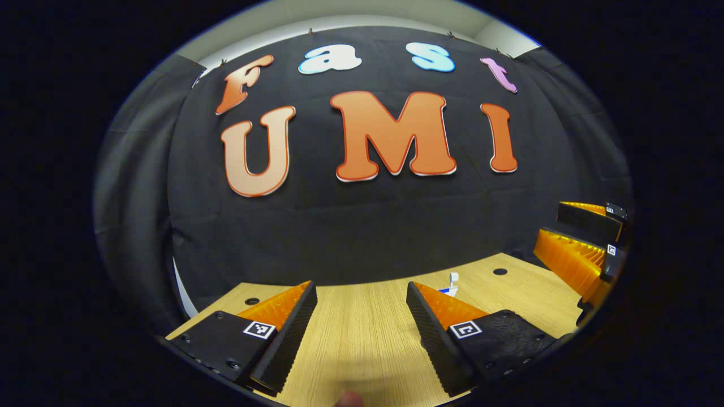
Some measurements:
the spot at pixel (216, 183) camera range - 0.375 m
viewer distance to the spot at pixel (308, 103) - 0.351 m
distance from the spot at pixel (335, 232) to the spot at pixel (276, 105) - 0.385 m
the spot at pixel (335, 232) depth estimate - 0.408 m
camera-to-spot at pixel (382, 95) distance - 0.363 m
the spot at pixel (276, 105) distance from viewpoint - 0.343 m
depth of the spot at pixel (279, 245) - 0.411 m
